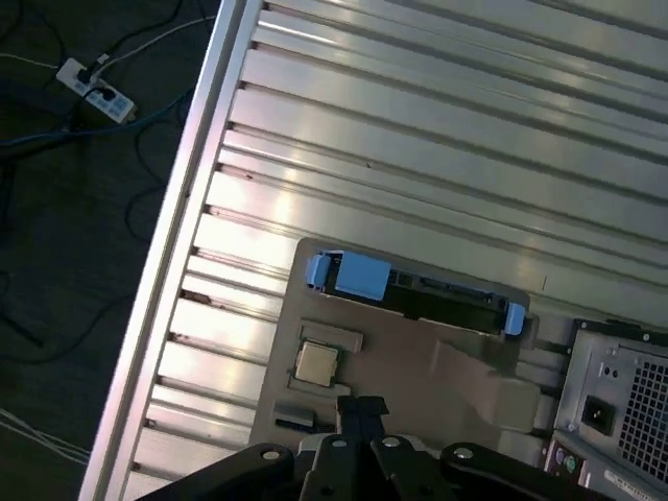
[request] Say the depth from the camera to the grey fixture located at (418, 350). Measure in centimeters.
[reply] 36.9 cm
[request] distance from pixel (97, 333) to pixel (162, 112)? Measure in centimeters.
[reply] 67.4 cm
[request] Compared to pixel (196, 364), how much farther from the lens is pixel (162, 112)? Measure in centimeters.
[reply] 84.3 cm
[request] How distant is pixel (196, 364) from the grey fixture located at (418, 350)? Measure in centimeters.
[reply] 19.9 cm
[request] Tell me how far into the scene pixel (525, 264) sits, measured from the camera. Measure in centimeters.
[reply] 38.2 cm
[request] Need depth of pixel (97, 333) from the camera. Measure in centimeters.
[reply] 118.9 cm
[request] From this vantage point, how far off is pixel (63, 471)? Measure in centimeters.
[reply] 117.8 cm
